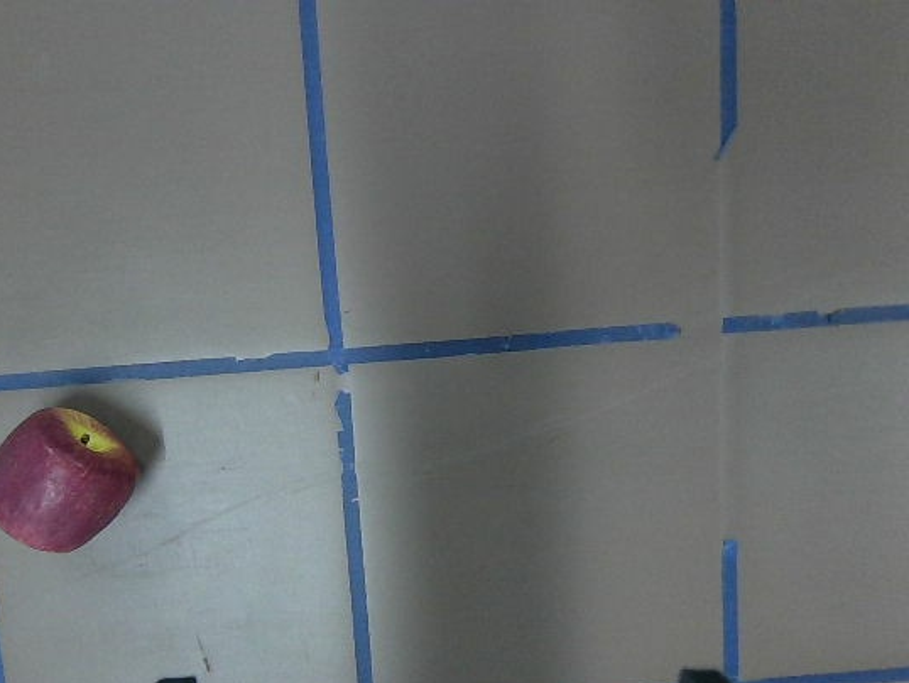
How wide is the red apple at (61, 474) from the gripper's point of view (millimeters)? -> 79 mm.
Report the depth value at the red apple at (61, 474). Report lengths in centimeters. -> 44.0 cm.
